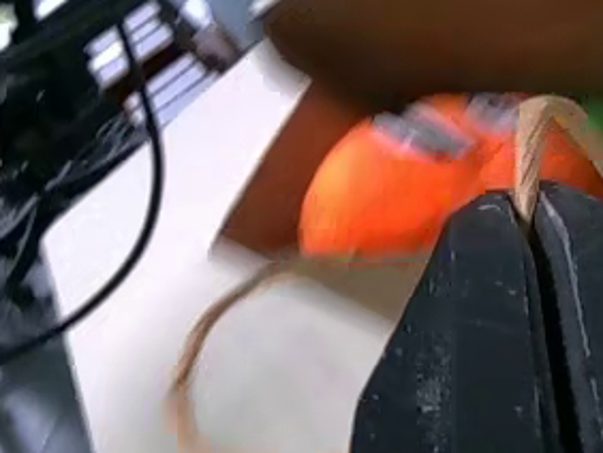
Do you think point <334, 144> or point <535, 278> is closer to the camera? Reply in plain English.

Going with point <535, 278>.

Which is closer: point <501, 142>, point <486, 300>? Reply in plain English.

Point <486, 300>, by the look of it.

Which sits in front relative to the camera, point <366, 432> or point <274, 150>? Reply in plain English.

I'd say point <366, 432>.

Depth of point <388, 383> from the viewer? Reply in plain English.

Around 6.5 cm.

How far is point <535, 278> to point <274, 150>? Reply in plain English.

28.1 cm or so.

